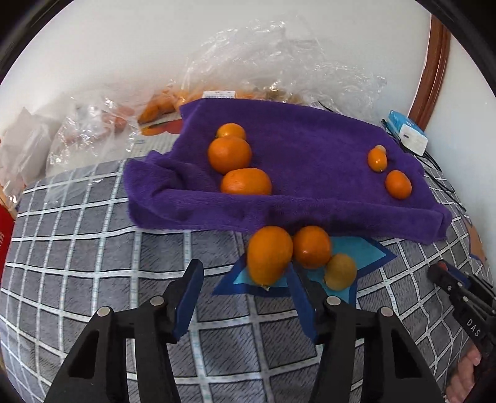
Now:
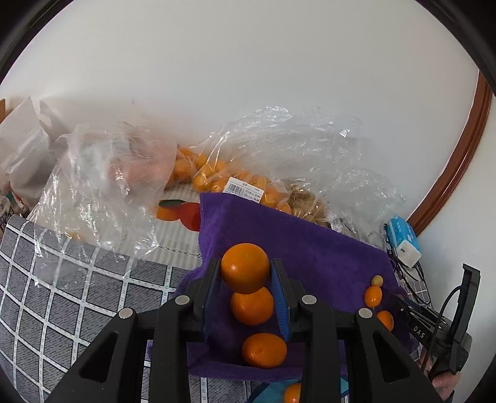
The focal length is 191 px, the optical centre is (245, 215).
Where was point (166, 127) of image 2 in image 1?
[144, 81]
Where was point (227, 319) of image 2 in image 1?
[203, 166]
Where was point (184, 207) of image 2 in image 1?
[170, 124]
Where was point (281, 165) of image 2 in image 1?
[248, 73]
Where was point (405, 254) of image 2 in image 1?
[409, 140]
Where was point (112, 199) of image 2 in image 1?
[106, 128]
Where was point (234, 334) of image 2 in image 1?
[212, 177]
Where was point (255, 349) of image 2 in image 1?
[228, 177]
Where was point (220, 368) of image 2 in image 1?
[188, 192]
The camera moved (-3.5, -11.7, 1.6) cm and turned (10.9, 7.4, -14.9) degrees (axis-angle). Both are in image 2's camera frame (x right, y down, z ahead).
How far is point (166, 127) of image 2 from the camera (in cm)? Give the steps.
Same point in image 1: (144, 81)
Lens distortion: too large to triangulate
Depth by eye ≈ 30.7 cm
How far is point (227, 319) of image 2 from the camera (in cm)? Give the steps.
Same point in image 1: (203, 166)
Lens distortion: too large to triangulate
Depth by eye ≈ 15.1 cm
